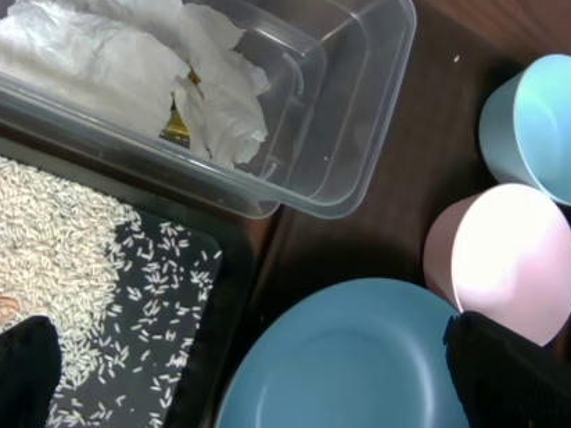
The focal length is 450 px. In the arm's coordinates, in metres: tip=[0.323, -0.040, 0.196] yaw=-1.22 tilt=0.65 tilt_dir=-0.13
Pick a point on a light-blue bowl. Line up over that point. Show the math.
Light-blue bowl: pixel (549, 129)
Spot straight below the gripper: (142, 264)
Gap right in the image ≈ 0.342 m
Gap up in the image ≈ 0.112 m
Image right, in the arm's axes = (cos(yaw), sin(yaw)) = (cos(-1.22), sin(-1.22)) = (0.344, -0.939)
Image up, in the arm's axes = (-sin(yaw), cos(yaw)) = (0.939, 0.344)
Move = gap right × image right + gap up × image up = 0.342 × (0.344, -0.939) + 0.112 × (0.939, 0.344) = (0.223, -0.283) m
Target = tip + move = (0.323, -0.040) + (0.223, -0.283) = (0.546, -0.323) m
Length of the move = √(0.223² + (-0.283)²) = 0.360 m
Lined up already (within 0.02 m)? 0.360 ≥ 0.02, so no
